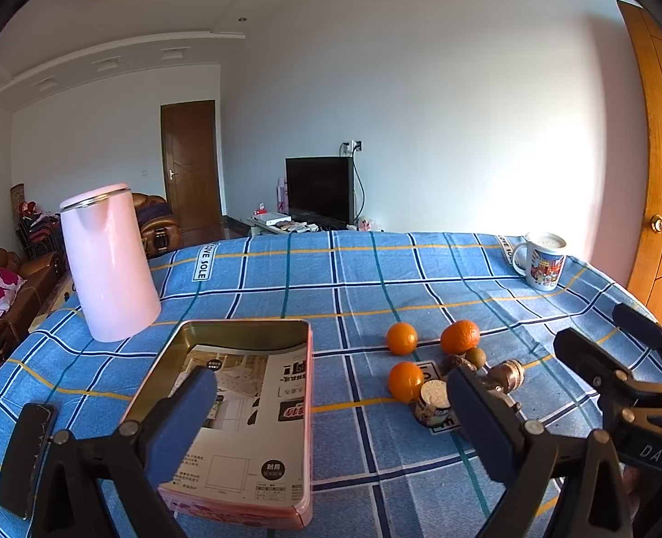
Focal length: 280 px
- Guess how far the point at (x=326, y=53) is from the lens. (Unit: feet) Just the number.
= 5.5
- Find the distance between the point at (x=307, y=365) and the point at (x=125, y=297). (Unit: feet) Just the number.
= 0.9
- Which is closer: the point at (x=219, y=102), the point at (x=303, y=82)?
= point at (x=303, y=82)
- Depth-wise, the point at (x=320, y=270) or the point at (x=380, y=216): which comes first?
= point at (x=320, y=270)
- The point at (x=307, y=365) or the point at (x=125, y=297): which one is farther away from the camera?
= point at (x=125, y=297)
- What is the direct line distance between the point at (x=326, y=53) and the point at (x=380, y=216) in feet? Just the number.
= 4.5
